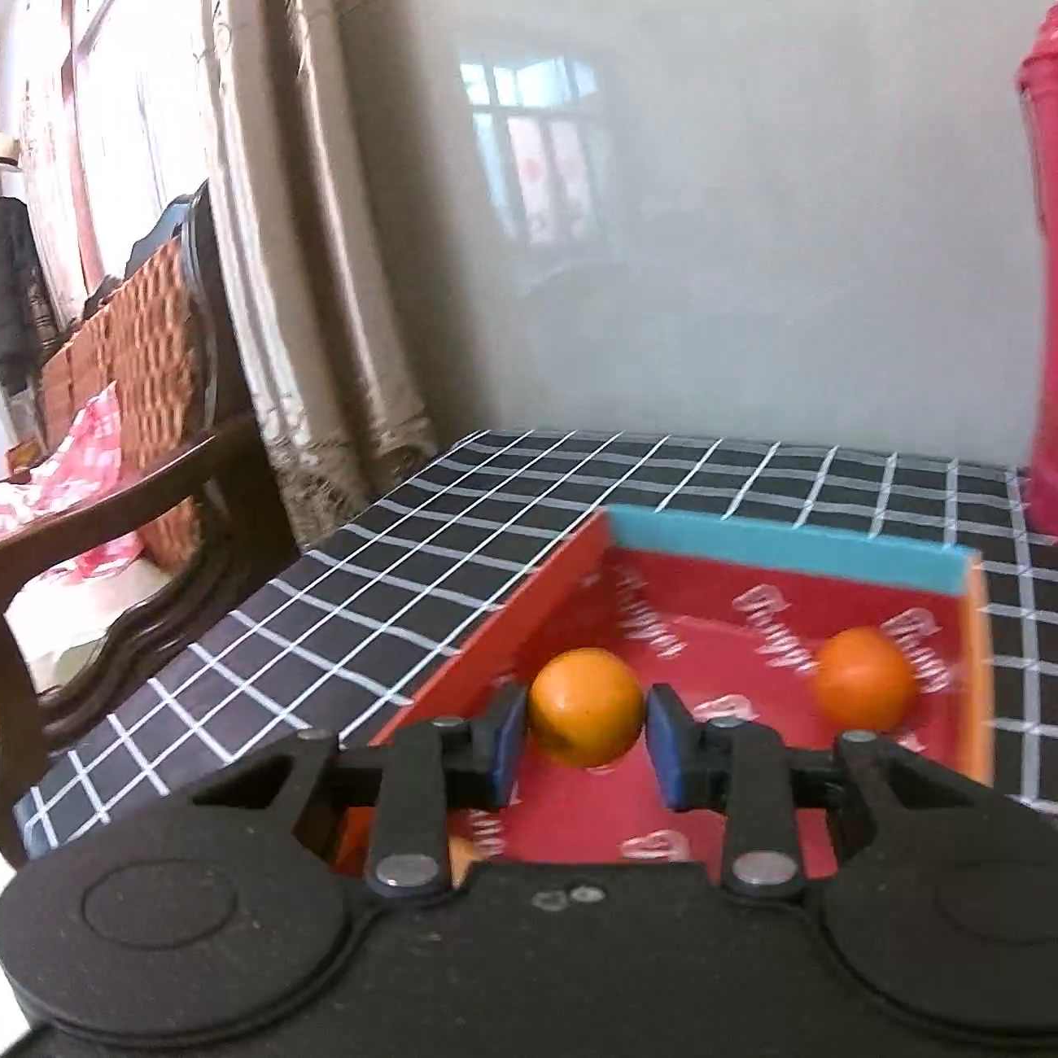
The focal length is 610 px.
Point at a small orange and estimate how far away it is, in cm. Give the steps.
Pixel: (587, 707)
Edge pixels: (586, 648), (586, 768)
Apparent size = 768 - 648 = 120 px
Real size ≈ 2.9 cm
Distance from the camera = focal length * real size / apparent size = 610 * 2.9 / 120 = 14.7 cm
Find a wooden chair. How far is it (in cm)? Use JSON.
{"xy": [155, 339], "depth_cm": 63.9}
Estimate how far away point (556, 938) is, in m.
0.051
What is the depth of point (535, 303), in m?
0.517
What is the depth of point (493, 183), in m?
0.470
